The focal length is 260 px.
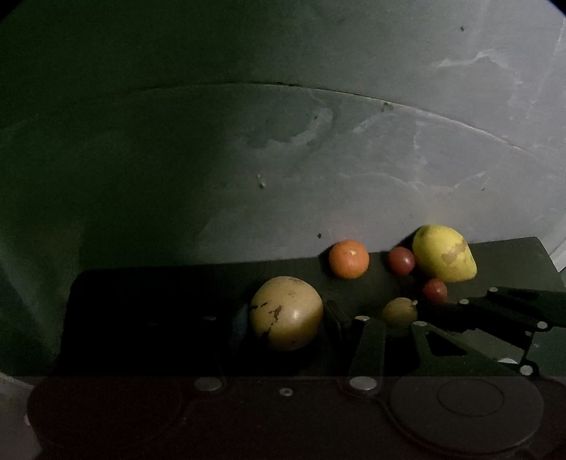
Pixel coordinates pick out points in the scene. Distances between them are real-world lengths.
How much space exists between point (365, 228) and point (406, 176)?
56mm

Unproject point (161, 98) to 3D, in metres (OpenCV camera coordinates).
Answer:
(-0.054, -0.065, 0.095)

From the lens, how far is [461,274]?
193mm

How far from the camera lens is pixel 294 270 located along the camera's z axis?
0.689 feet

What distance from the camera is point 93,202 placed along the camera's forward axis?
129 millimetres

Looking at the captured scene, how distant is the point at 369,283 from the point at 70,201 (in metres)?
0.23

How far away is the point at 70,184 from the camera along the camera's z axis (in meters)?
0.11

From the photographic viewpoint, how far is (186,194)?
0.14 metres

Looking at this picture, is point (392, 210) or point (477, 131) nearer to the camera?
point (477, 131)

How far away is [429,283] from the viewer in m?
0.20

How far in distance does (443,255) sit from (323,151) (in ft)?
0.45

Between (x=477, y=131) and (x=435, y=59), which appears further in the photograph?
(x=477, y=131)

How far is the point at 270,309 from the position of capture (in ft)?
0.45

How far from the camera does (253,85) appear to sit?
0.10 meters

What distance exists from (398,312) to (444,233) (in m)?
0.09

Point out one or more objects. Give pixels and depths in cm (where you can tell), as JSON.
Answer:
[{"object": "orange mandarin", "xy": [348, 258], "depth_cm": 19.6}, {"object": "large round tan fruit", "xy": [287, 313], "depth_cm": 13.5}, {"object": "yellow mango", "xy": [444, 253], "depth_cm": 18.8}, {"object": "dark green mat", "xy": [513, 255]}, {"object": "grey veined stone floor", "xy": [389, 159], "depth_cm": 15.0}]

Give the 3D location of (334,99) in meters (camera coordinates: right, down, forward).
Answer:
(0.025, -0.071, 0.112)

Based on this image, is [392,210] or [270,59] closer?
[270,59]
